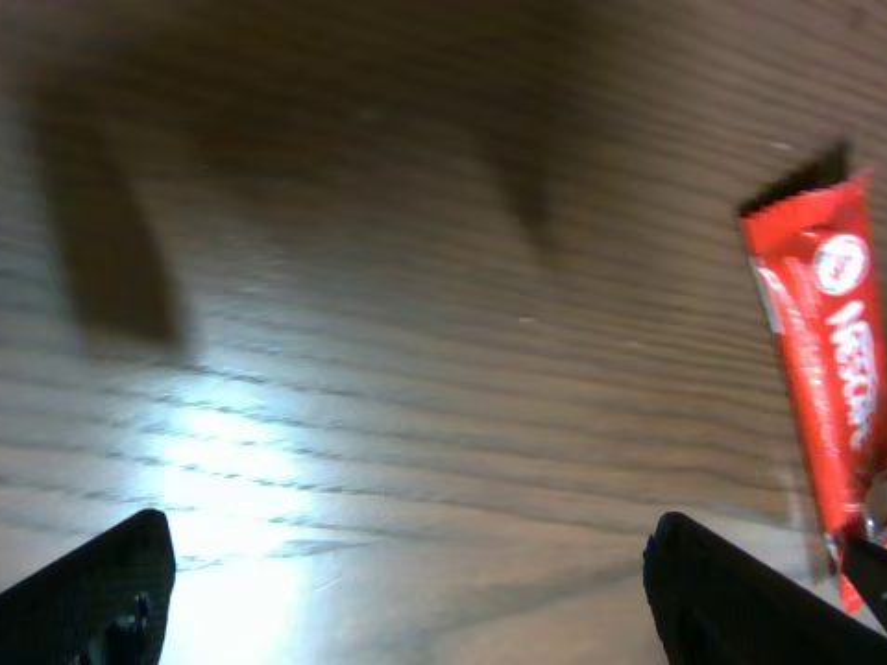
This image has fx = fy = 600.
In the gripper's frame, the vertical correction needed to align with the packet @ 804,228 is 3 cm up.
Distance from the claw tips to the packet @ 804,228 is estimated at 13 cm.
